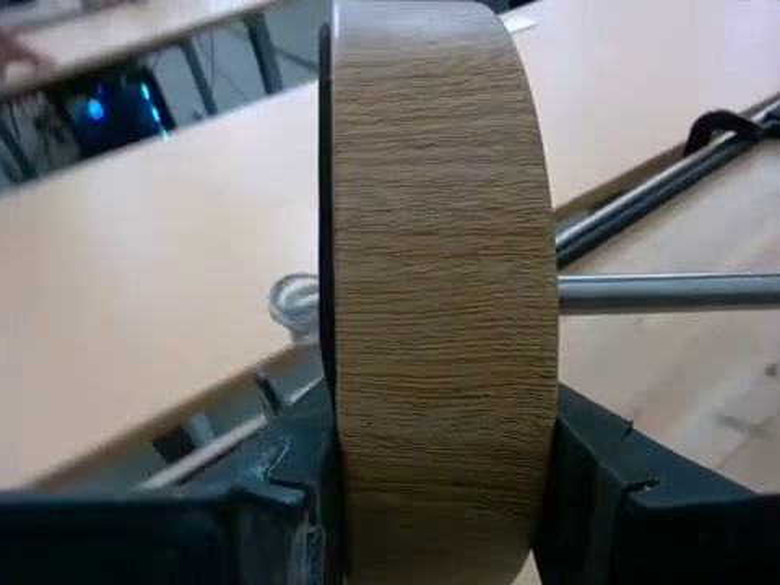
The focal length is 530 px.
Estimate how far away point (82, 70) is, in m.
1.810
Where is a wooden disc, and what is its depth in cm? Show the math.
Location: (436, 262)
Endpoints: (329, 293), (557, 290)
Span in pixels = sqrt((557 - 329)**2 + (293 - 290)**2) = 228 px
Actual span ~ 3.5 cm
Depth = focal length * actual span / span in pixels = 530 * 3.5 / 228 = 8.1 cm
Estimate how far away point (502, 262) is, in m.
0.082
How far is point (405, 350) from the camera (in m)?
0.081
